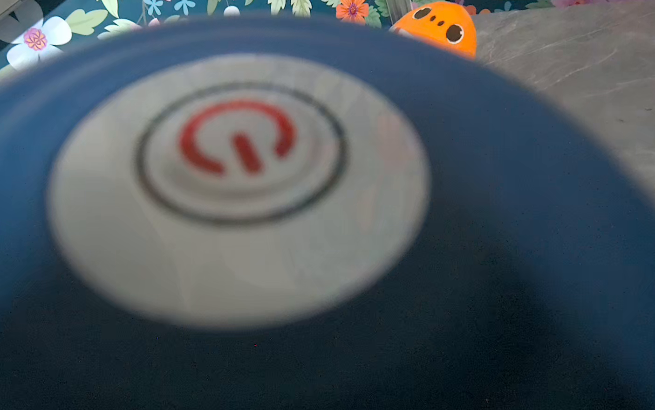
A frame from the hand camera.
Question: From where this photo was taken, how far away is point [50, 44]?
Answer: around 342 millimetres

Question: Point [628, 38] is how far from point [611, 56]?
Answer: around 30 millimetres

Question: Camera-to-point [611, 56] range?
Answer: around 417 millimetres

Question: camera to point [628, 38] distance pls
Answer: around 423 millimetres

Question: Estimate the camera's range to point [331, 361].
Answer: around 60 millimetres

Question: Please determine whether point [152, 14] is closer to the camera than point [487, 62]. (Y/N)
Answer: Y

